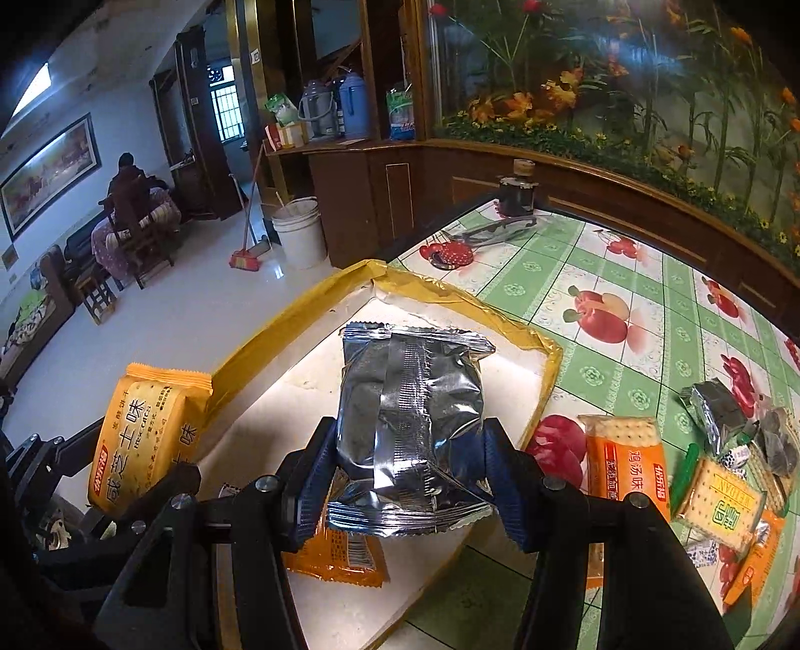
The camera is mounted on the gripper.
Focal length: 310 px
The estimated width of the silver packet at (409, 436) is 54 millimeters.
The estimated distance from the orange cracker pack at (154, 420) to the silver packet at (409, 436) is 124 millimeters.
